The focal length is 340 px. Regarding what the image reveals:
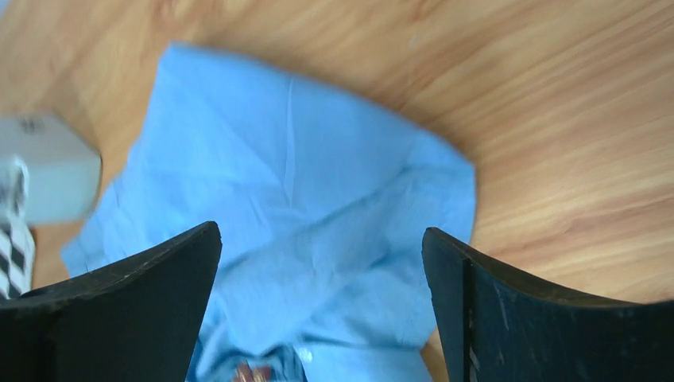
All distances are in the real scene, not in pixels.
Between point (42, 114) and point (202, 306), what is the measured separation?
42.7cm

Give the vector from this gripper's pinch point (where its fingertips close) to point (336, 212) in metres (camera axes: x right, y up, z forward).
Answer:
(0.008, 0.001, 0.096)

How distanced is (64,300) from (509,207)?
8.95 inches

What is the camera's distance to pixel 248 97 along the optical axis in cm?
26.2

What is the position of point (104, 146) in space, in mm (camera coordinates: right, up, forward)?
(-255, 48, 376)

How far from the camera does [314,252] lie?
0.822 feet

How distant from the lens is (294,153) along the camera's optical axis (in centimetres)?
25.4

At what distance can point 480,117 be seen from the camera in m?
0.218

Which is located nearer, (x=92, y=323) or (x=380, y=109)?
(x=92, y=323)

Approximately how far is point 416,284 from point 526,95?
0.474 feet

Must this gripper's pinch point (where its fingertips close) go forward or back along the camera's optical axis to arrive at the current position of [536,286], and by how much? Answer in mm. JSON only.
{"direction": "back", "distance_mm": 69}

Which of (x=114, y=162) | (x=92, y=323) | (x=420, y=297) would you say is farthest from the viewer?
(x=114, y=162)

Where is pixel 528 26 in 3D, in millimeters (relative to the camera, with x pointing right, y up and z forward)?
(115, 95, 198)

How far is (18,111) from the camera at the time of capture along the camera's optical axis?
17.09 inches

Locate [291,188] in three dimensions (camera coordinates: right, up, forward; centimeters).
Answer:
(-3.2, 0.1, 25.8)

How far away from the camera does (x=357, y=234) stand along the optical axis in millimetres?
245

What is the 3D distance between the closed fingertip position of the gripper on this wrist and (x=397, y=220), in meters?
0.105

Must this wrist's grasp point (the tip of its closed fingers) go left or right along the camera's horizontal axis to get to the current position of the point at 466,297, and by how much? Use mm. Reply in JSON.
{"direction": "right", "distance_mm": 44}

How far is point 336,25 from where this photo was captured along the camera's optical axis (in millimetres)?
244

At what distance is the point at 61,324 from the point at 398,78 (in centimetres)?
22.0

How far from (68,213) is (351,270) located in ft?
1.122

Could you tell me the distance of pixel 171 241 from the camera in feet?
0.389

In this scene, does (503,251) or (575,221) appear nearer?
(575,221)

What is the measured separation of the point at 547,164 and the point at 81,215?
1.540 ft

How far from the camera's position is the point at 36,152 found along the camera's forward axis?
35.0cm

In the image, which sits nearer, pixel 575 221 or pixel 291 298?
pixel 575 221

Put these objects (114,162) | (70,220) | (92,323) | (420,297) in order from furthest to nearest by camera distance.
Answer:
(70,220)
(114,162)
(420,297)
(92,323)
